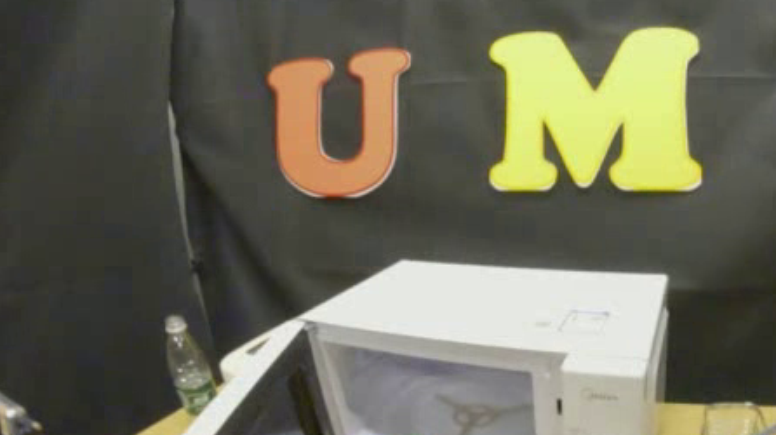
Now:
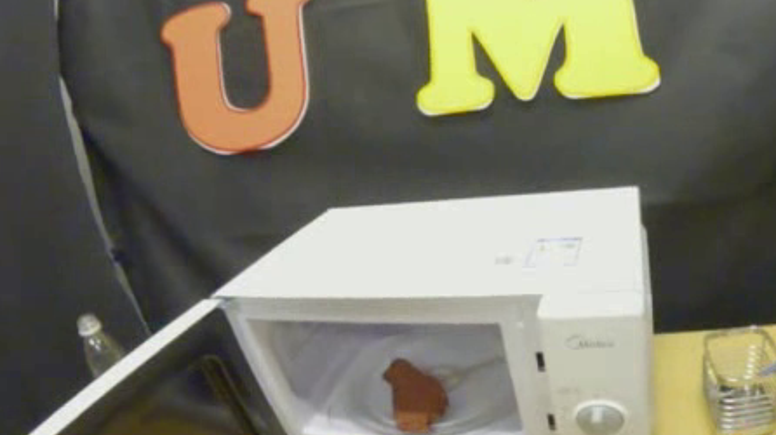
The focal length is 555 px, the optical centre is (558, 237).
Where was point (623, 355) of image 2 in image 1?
[626, 409]
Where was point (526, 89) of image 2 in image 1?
[584, 177]
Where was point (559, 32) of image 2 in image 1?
[618, 129]
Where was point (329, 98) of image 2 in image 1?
[413, 161]
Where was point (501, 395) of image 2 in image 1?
[525, 434]
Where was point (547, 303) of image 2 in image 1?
[571, 360]
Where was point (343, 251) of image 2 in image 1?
[408, 296]
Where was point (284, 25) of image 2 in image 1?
[380, 90]
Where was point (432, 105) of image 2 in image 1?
[502, 181]
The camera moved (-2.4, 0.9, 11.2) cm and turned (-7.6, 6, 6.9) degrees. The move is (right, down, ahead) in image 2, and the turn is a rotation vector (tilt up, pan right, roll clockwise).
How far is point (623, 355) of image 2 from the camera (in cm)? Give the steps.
In image 1: (626, 409)
Lens distortion: too large to triangulate
Depth ~ 40.1 cm
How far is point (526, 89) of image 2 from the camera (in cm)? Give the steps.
In image 1: (584, 177)
Lens distortion: too large to triangulate
Depth ~ 80.0 cm
